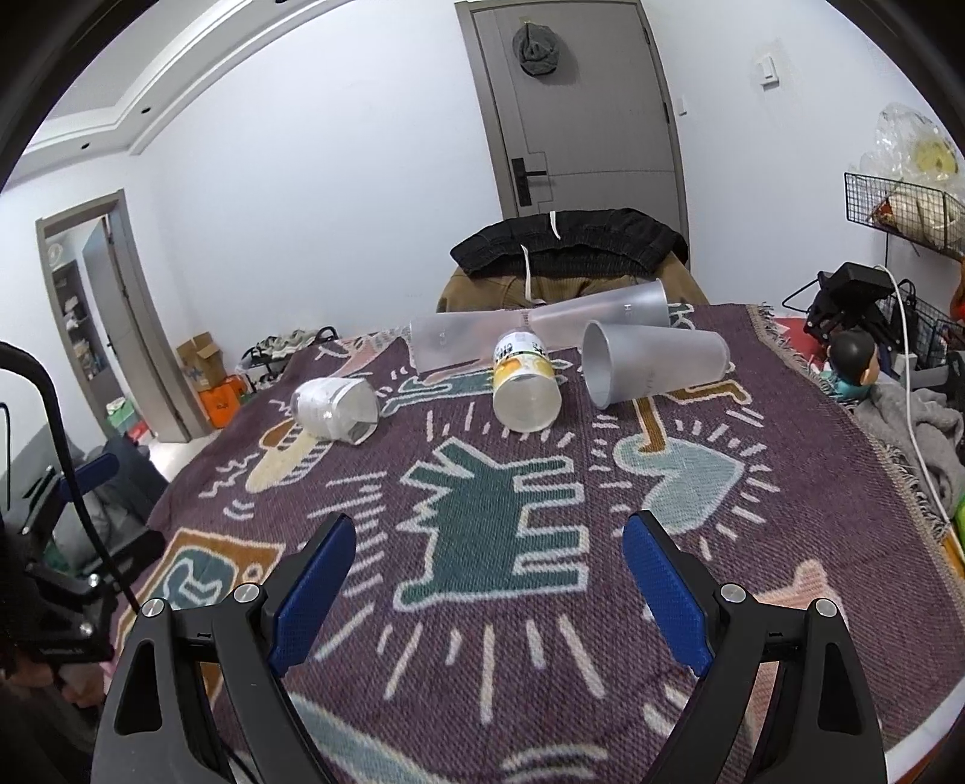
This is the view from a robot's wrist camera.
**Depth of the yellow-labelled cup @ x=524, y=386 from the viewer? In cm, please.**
It's 32.8 centimetres away.

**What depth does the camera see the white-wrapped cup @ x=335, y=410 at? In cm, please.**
I'd say 35.9 centimetres.

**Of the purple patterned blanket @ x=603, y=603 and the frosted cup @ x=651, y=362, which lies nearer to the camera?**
Should be the purple patterned blanket.

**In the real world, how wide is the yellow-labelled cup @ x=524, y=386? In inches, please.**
About 2.3 inches, judging by the image.

